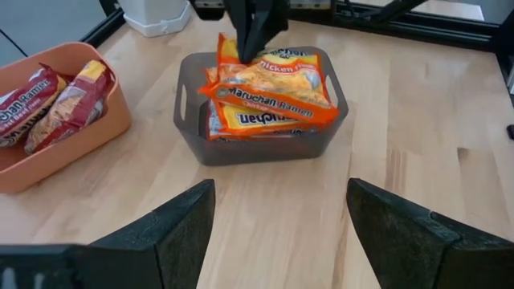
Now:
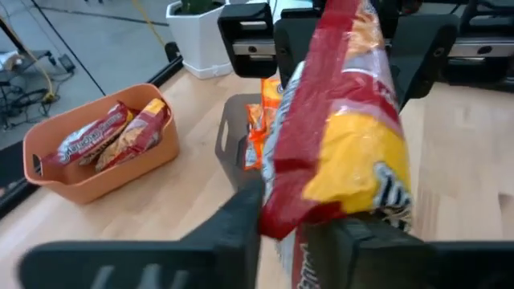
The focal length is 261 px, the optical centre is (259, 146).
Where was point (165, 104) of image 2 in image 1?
[106, 67]
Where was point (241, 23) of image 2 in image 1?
out of view
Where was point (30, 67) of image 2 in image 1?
out of view
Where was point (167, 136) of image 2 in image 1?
[113, 106]
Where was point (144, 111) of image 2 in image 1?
[79, 77]
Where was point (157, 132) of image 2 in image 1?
[100, 102]
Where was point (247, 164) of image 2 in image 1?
[212, 134]
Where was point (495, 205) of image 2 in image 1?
[455, 160]
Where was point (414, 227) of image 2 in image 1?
[385, 186]
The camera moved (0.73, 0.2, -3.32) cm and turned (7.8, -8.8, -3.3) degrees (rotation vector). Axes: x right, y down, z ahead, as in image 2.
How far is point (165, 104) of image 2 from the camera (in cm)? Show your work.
Same point in image 1: (106, 67)
Lens distortion: small
Corrected for the turn = (106, 67) rotated by (-7.8, 8.8, 3.3) degrees = (163, 102)
Parallax in x = 163 − 165 = -2 px, too small to triangulate
Depth by eye ≈ 40.0 cm
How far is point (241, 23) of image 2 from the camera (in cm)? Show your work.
Same point in image 1: out of view, so can't triangulate
Depth by eye ≈ 17.7 cm
